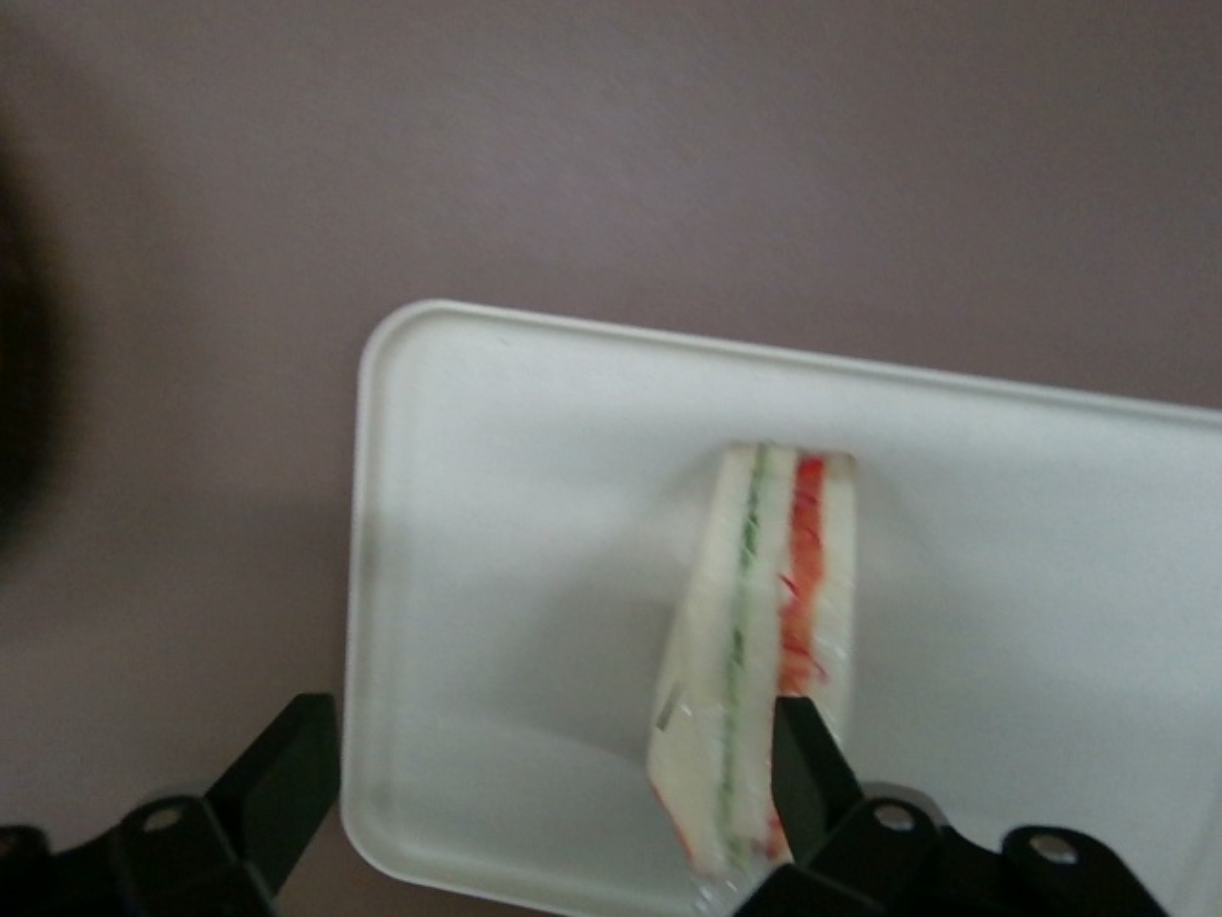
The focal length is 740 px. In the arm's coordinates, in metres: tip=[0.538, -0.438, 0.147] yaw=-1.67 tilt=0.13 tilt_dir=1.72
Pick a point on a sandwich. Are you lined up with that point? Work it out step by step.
Sandwich: at (764, 633)
Where the gripper would land: (629, 526)
Offset right in the picture ~ 0.051 m
Offset up in the picture ~ -0.018 m
Picture right, in the arm's axes = (cos(yaw), sin(yaw)) = (cos(-1.67), sin(-1.67)) = (-0.099, -0.995)
Picture up, in the arm's axes = (-sin(yaw), cos(yaw)) = (0.995, -0.099)
Move = offset right * picture right + offset up * picture up = 0.051 * (-0.099, -0.995) + (-0.018) * (0.995, -0.099) = (-0.023, -0.049) m
Goal = tip + move = (0.538, -0.438) + (-0.023, -0.049) = (0.515, -0.487) m
Distance to move = sqrt((-0.023)**2 + (-0.049)**2) = 0.054 m
Lined up (within 0.02 m)? 0.054 >= 0.02, so no
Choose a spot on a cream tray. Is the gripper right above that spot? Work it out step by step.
Cream tray: at (516, 554)
Where the gripper would land: (629, 526)
Offset right in the picture ~ -0.048 m
Offset up in the picture ~ -0.013 m
Picture right, in the arm's axes = (cos(yaw), sin(yaw)) = (cos(-1.67), sin(-1.67)) = (-0.099, -0.995)
Picture up, in the arm's axes = (-sin(yaw), cos(yaw)) = (0.995, -0.099)
Move = offset right * picture right + offset up * picture up = -0.048 * (-0.099, -0.995) + (-0.013) * (0.995, -0.099) = (-0.008, 0.049) m
Goal = tip + move = (0.538, -0.438) + (-0.008, 0.049) = (0.530, -0.389) m
Distance to move = sqrt((-0.008)**2 + 0.049**2) = 0.050 m
Lined up (within 0.02 m)? 0.050 >= 0.02, so no
